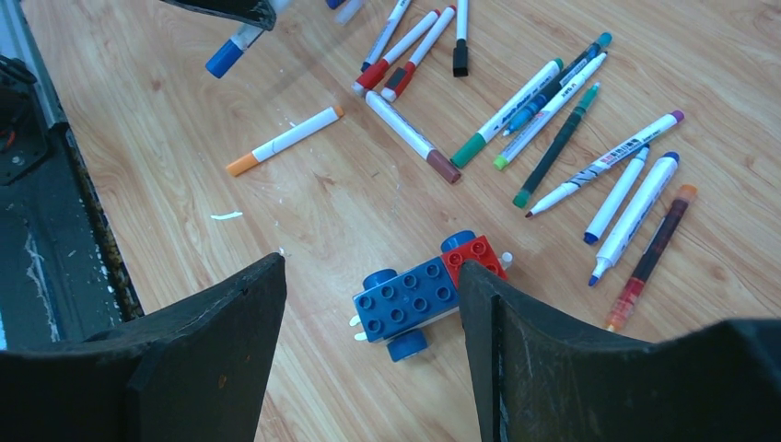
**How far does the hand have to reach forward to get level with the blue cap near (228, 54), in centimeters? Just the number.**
21.9

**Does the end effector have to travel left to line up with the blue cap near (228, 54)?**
yes

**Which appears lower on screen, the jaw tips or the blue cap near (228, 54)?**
the jaw tips

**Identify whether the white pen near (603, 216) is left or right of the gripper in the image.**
right

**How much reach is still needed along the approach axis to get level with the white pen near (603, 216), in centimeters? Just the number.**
9.5

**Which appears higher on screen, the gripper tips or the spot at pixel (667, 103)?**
the spot at pixel (667, 103)

